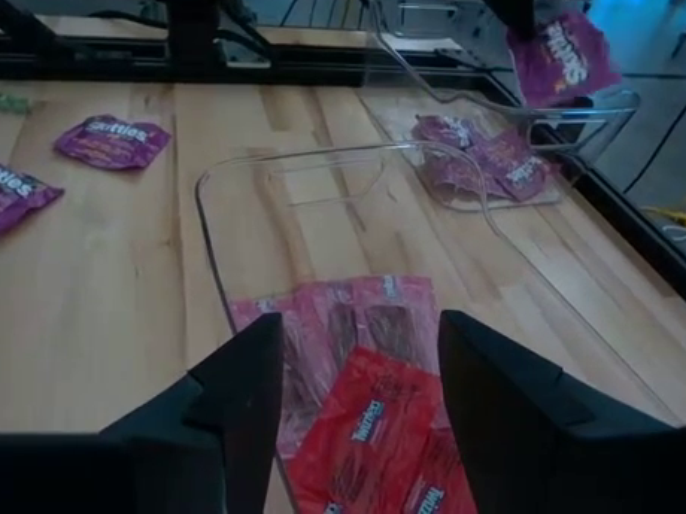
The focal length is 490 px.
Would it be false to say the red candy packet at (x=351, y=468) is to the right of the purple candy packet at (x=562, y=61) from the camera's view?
yes
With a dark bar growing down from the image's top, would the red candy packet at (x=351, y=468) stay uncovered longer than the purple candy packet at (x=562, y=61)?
yes
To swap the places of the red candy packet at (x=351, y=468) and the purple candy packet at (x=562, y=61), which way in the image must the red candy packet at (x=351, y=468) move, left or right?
right
